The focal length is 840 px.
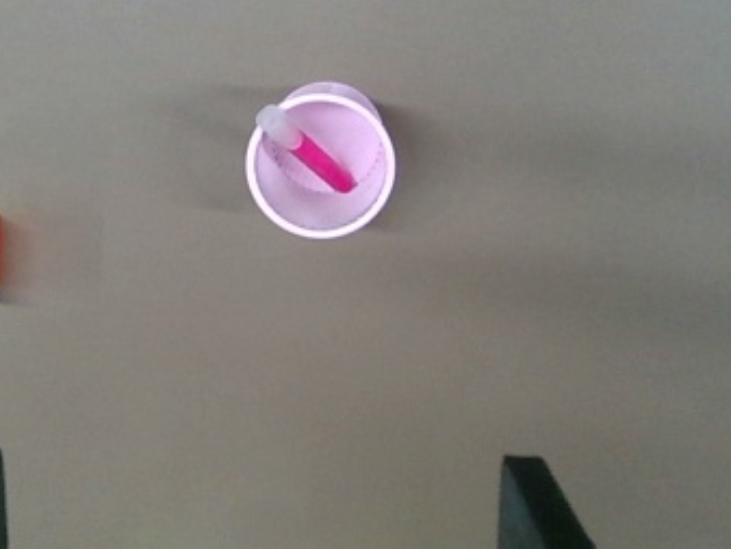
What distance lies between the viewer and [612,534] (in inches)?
27.43

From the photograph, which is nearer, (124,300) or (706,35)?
(706,35)

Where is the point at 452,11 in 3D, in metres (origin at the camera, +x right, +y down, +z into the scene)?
(0.059, -0.180, 0.566)

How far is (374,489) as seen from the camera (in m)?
0.685

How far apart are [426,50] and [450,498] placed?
1.141ft

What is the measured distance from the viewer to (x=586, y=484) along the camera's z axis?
682mm

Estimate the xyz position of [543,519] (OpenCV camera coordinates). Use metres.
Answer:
(0.026, 0.037, 0.133)

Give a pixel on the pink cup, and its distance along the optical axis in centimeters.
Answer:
(354, 222), 51.7 centimeters

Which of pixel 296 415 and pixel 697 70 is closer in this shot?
pixel 697 70

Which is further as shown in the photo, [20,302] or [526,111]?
[20,302]

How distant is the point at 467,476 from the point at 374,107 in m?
0.298

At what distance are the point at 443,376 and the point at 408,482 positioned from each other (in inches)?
3.71

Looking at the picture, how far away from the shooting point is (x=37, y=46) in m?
0.572

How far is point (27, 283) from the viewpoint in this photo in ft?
2.065

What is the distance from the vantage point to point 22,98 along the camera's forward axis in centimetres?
58.4

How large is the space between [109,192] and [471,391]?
0.311 m

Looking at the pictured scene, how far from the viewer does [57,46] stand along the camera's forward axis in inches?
22.50

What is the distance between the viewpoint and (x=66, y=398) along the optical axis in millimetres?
660
